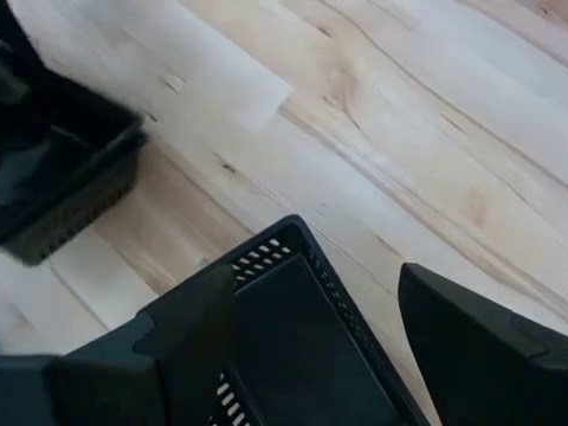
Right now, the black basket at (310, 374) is 16.2 cm from the gripper tips.
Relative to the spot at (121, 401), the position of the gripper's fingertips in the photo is higher.
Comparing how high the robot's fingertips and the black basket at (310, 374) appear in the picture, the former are higher.
